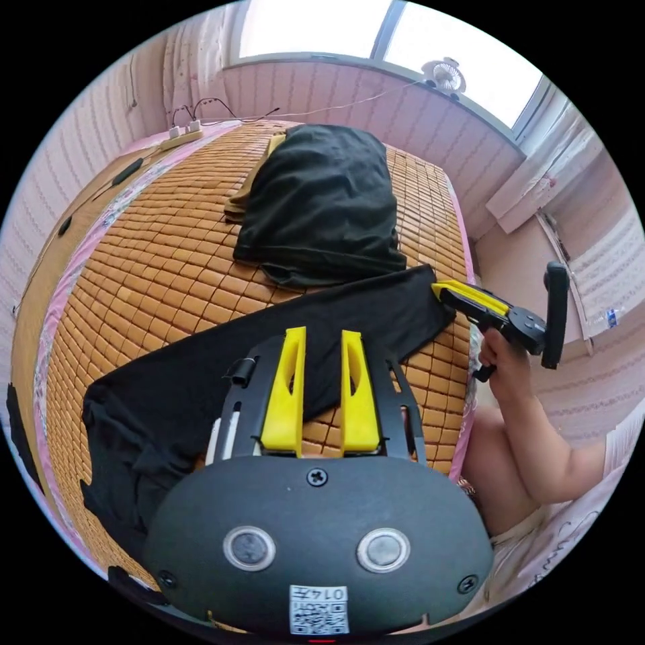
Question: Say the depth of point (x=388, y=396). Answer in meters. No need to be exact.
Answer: 0.08

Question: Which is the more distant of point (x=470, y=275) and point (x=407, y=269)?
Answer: point (x=470, y=275)

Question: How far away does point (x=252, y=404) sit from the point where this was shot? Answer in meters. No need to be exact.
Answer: 0.07

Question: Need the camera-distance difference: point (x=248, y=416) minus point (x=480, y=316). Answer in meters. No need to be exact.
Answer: -0.13

